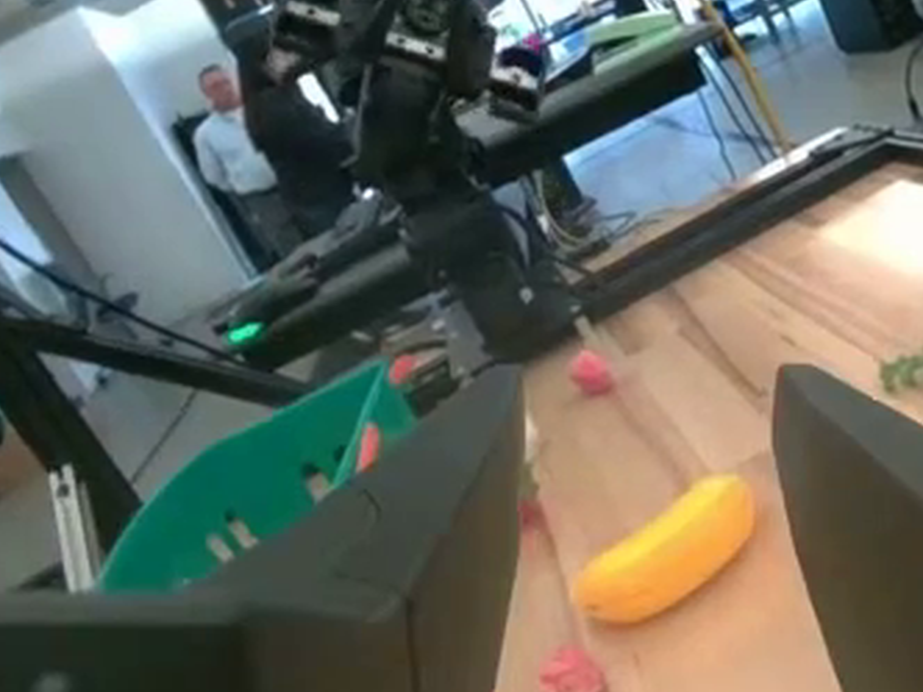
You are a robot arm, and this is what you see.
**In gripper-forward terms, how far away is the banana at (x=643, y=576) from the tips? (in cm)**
The approach-axis offset between the TCP and the banana at (x=643, y=576) is 21.6 centimeters.

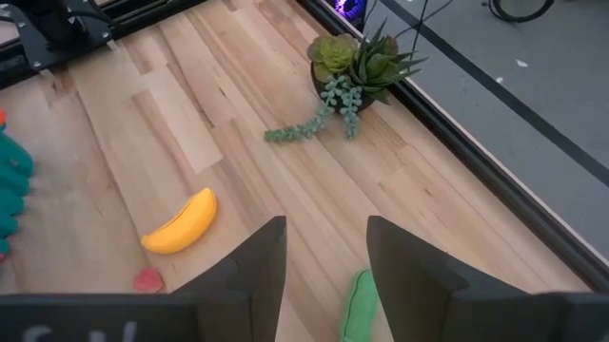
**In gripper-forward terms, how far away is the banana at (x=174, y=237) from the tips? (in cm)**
The approach-axis offset between the TCP and the banana at (x=174, y=237) is 19.3 centimeters.

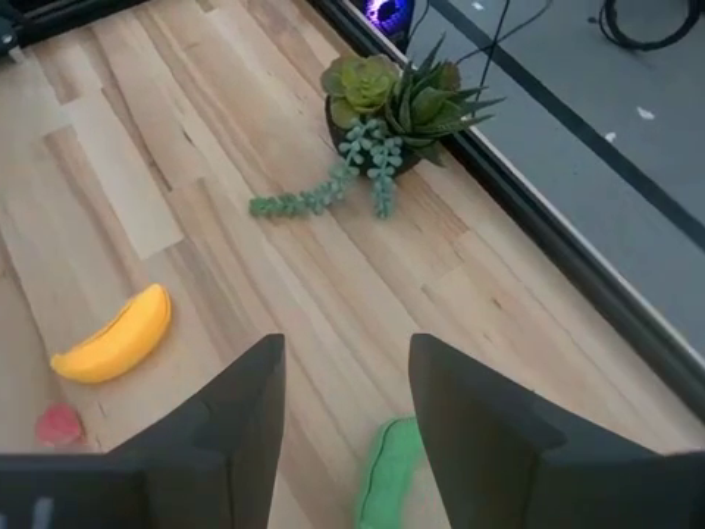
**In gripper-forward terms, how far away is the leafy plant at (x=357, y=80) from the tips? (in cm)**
The approach-axis offset between the TCP and the leafy plant at (x=357, y=80) is 31.6 centimeters.

